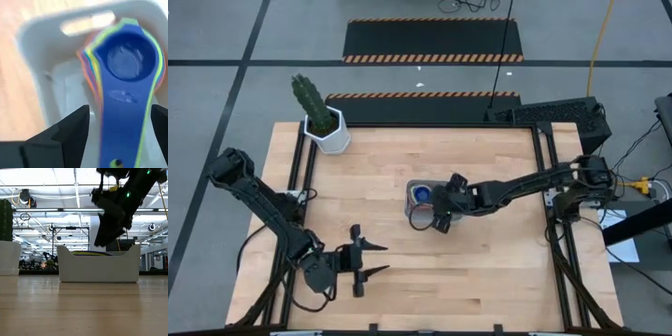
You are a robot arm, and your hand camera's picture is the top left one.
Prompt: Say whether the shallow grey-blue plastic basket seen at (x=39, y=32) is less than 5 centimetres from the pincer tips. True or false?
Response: false

